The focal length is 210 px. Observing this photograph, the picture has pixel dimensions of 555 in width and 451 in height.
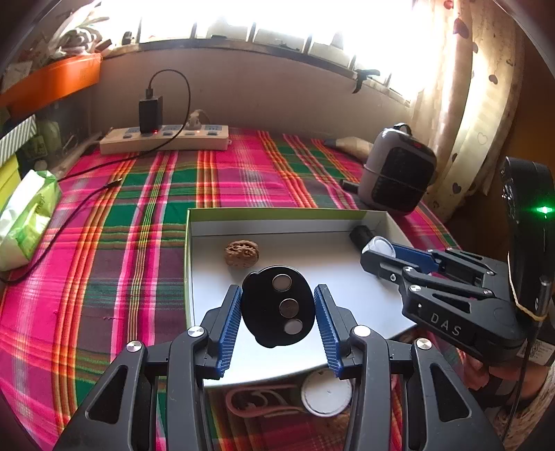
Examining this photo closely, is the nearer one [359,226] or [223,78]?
[359,226]

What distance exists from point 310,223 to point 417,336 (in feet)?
0.57

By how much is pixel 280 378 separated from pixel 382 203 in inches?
11.54

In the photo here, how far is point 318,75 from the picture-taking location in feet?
1.38

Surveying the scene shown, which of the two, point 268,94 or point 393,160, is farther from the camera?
point 268,94

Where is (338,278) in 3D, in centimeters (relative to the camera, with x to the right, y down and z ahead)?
(6.2, 4.2, 20.7)

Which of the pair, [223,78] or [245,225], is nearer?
[245,225]

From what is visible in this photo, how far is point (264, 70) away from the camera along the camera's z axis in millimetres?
391

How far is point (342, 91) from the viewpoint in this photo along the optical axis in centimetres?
45.8

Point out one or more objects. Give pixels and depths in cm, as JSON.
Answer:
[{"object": "white round lid", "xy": [326, 396], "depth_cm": 10.1}, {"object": "black oval disc", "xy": [278, 307], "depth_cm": 10.6}, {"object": "cap", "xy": [382, 246], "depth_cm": 17.0}, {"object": "box", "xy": [243, 213], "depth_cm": 20.0}]

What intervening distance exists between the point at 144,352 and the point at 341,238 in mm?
231

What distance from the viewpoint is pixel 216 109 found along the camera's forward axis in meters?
0.43

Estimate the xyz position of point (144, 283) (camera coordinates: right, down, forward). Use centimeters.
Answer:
(-11.4, 4.0, 15.5)

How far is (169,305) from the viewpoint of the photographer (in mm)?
149

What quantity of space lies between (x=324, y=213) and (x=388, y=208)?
15.5cm

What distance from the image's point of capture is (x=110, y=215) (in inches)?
7.54

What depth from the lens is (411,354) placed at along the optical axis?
61 mm

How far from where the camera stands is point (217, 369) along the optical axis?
0.211ft
